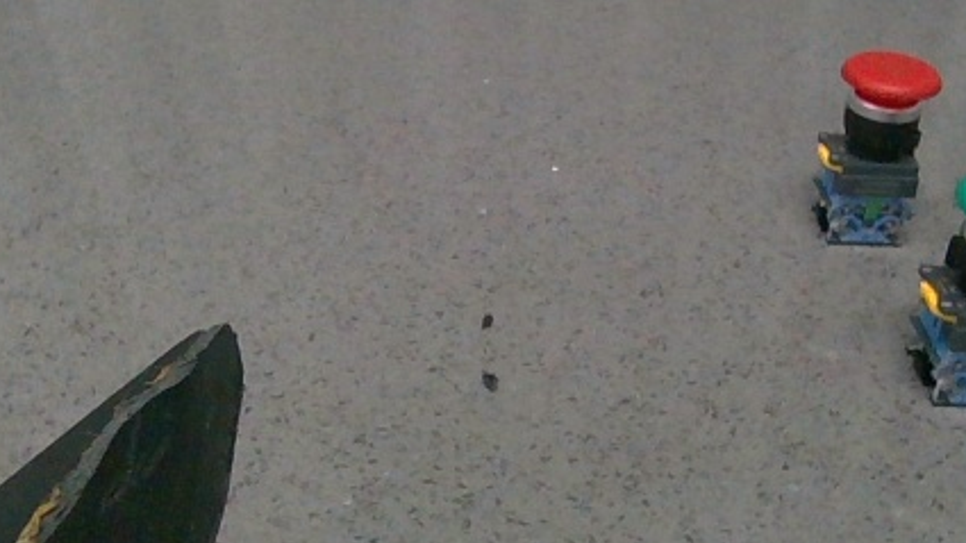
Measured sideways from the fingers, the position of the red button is 0.139 meters to the right.
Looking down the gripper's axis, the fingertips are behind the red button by 0.244 meters.
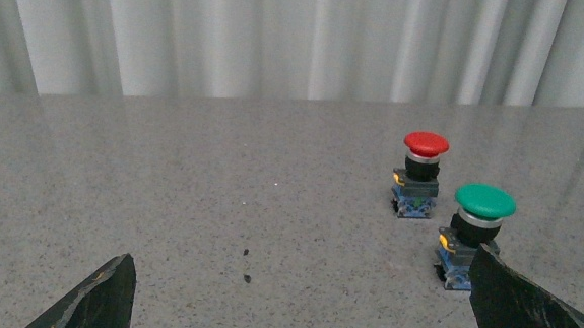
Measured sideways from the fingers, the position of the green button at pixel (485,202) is 0.145 meters to the right.
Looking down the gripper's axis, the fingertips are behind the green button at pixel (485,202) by 0.150 meters.
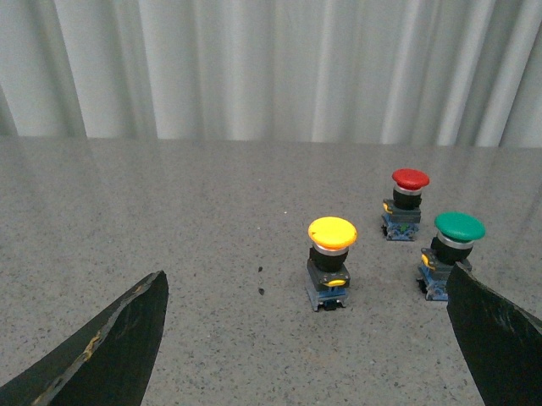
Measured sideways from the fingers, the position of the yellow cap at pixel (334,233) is 0.042 meters to the right.
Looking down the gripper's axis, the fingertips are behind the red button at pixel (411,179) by 0.246 meters.
